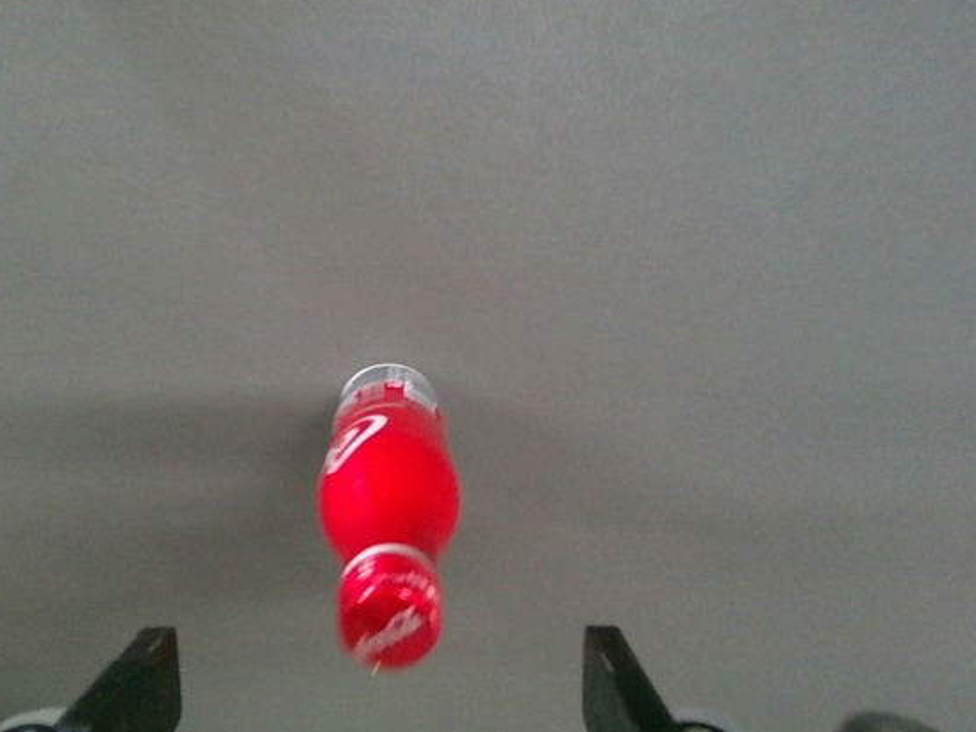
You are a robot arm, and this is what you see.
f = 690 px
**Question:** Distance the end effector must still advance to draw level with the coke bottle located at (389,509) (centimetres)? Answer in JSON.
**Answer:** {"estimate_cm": 4.4}

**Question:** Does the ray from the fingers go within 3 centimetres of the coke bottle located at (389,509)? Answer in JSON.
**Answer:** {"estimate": true}

